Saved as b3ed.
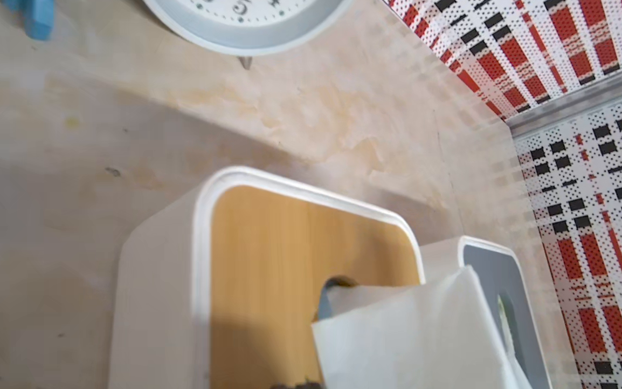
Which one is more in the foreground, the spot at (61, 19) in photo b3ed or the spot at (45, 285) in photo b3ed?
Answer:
The spot at (45, 285) in photo b3ed
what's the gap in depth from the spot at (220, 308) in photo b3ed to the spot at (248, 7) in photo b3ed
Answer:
8.4 cm
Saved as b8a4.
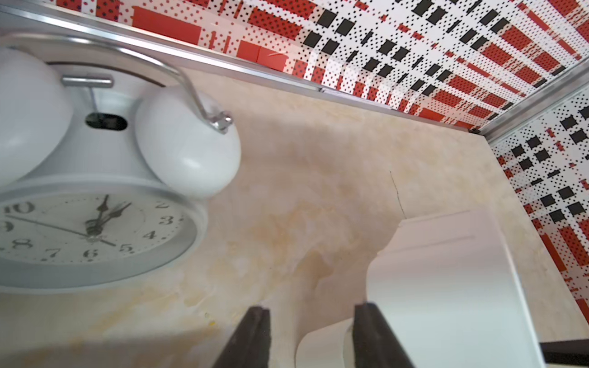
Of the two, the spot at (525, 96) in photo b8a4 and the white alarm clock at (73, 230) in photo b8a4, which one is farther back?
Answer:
The spot at (525, 96) in photo b8a4
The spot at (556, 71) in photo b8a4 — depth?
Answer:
54.0 cm
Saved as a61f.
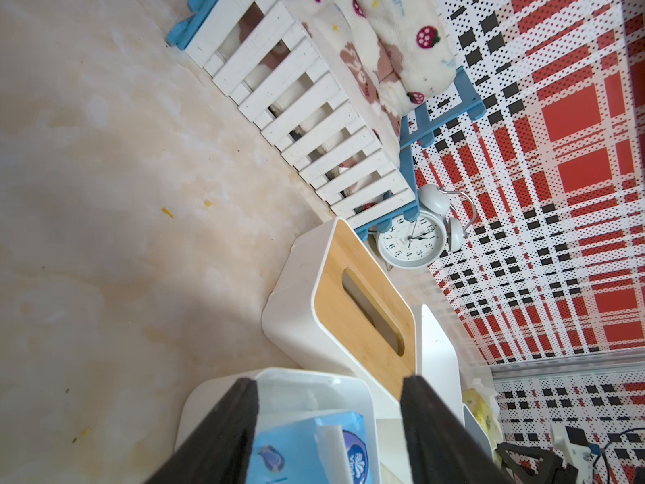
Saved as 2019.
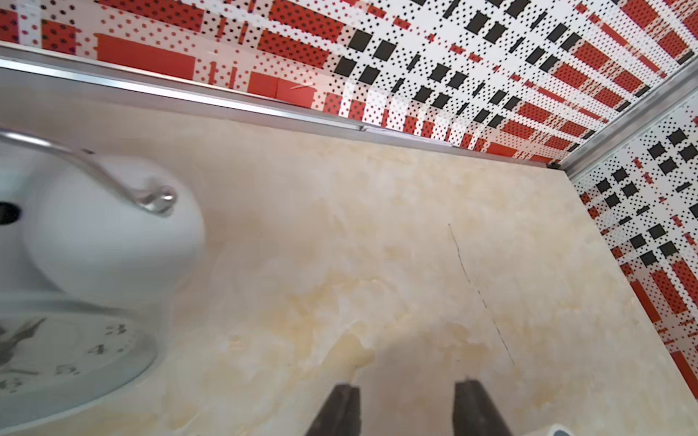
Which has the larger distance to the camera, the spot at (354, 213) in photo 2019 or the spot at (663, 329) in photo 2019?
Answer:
The spot at (663, 329) in photo 2019
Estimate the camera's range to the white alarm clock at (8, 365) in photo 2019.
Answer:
15.3 cm
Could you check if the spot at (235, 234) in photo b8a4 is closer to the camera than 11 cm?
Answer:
No
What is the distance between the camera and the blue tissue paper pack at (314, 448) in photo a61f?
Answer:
14.8 cm
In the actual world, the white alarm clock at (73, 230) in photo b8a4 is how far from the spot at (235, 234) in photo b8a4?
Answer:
12.1 cm
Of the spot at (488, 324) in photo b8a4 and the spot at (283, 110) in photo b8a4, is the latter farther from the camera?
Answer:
Yes
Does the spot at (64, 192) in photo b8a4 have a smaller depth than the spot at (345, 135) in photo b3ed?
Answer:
Yes
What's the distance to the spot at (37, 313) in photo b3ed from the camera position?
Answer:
11.2 cm
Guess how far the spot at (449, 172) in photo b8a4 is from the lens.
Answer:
49.2 cm
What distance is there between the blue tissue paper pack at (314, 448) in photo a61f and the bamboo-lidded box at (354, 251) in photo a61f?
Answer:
16.4 cm
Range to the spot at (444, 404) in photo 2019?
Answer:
28.7 cm
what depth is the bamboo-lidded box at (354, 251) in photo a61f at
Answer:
27.6 cm
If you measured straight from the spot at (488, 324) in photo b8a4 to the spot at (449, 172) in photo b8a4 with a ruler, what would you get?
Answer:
43.1 cm
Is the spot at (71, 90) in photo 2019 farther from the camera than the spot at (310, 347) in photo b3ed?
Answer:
Yes
